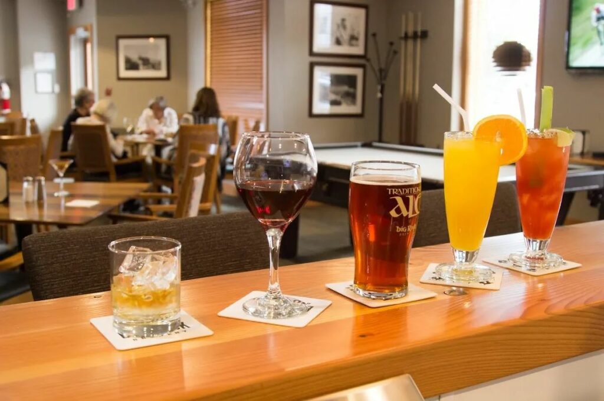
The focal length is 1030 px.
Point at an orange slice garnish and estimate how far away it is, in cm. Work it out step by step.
Pixel: (505, 135)
Edges: (482, 119), (525, 151)
Apparent size = √((525 - 482)² + (151 - 119)²) = 54 px
True size ≈ 6.8 cm
Distance = focal length · true size / apparent size = 1030 · 6.8 / 54 = 129.7 cm
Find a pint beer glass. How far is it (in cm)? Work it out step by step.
Pixel: (383, 225)
Edges: (380, 298), (386, 161)
Apparent size = √((386 - 380)² + (298 - 161)²) = 137 px
True size ≈ 16.1 cm
Distance = focal length · true size / apparent size = 1030 · 16.1 / 137 = 121.0 cm
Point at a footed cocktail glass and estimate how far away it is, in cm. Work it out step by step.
Pixel: (469, 201)
Edges: (463, 281), (471, 132)
Apparent size = √((471 - 463)² + (281 - 132)²) = 149 px
True size ≈ 18.6 cm
Distance = focal length · true size / apparent size = 1030 · 18.6 / 149 = 128.6 cm
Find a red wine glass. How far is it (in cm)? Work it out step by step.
Pixel: (275, 202)
Edges: (275, 132), (275, 318)
Apparent size = 318 - 132 = 186 px
True size ≈ 21.2 cm
Distance = focal length · true size / apparent size = 1030 · 21.2 / 186 = 117.4 cm
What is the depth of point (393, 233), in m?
1.190
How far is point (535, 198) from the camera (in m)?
1.370
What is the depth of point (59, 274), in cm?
143.5
